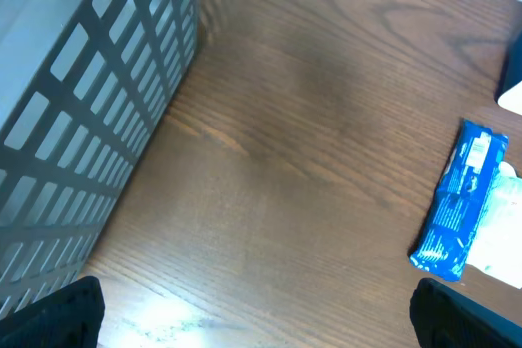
**Question:** The blue bar at (461, 212) on the left side of the tool?
a. Yes
b. No
**Answer:** b

**Question:** How far ahead along the tool axis is the blue bar at (461, 212) from the TCP?
a. 40.3 cm
b. 24.4 cm
c. 14.8 cm
**Answer:** b

**Question:** How far must I translate sideways so my jaws align with the pale packet at (507, 225)?
a. 29.3 cm to the right
b. 29.3 cm to the left
**Answer:** a

**Question:** how far is the pale packet at (507, 225) in front of gripper along the direction its pointing
a. 24.2 cm
b. 15.1 cm
**Answer:** a

